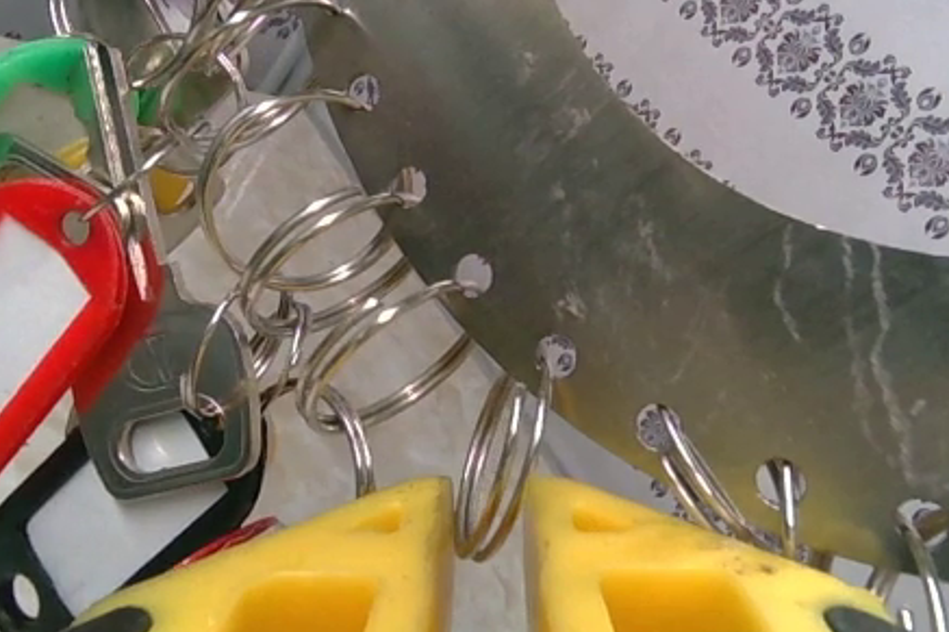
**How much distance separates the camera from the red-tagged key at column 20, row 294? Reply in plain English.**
9.1 centimeters.

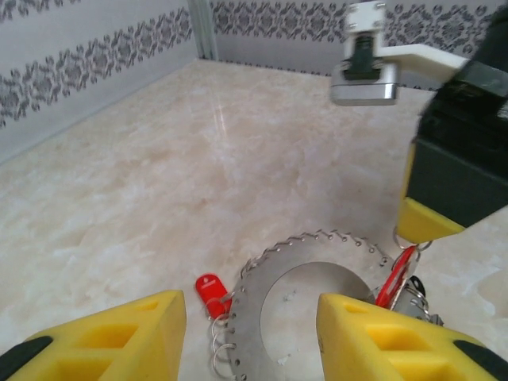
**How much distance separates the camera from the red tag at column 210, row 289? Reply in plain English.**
26.8 centimeters.

